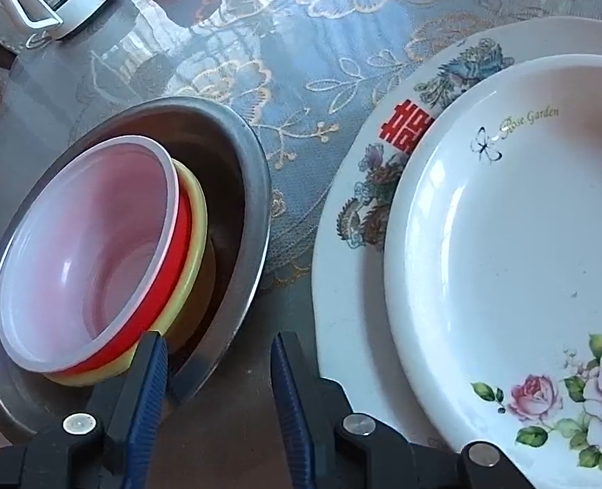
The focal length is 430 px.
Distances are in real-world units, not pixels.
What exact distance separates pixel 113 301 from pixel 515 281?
0.164m

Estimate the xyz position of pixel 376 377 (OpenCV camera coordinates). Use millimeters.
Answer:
(22, 37, 115)

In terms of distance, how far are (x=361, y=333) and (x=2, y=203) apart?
39.1 cm

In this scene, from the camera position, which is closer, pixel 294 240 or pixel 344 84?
pixel 294 240

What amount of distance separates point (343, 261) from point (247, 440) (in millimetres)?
83

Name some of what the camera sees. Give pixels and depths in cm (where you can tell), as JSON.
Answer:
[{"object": "steel basin", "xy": [241, 189]}, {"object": "larger patterned plate", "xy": [373, 189], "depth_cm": 14.4}, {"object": "yellow bowl", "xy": [196, 230], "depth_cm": 14.8}, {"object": "white rose plate", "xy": [586, 271]}, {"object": "white handle", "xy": [16, 3], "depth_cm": 39.7}]

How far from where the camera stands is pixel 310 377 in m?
0.100

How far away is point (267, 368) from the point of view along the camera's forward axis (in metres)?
0.169

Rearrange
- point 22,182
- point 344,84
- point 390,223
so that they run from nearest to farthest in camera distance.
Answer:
point 390,223 → point 344,84 → point 22,182

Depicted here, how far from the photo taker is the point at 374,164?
147 millimetres

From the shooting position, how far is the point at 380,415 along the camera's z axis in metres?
0.109

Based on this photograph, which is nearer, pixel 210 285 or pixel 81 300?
pixel 210 285

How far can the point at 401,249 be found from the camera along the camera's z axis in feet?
0.416

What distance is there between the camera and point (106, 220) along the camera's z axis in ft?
0.594

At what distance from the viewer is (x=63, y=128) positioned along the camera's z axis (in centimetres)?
35.7

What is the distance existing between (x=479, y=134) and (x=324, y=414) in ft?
0.367

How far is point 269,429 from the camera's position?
0.155 m

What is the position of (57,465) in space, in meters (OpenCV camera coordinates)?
(-0.041, 0.041, 0.059)
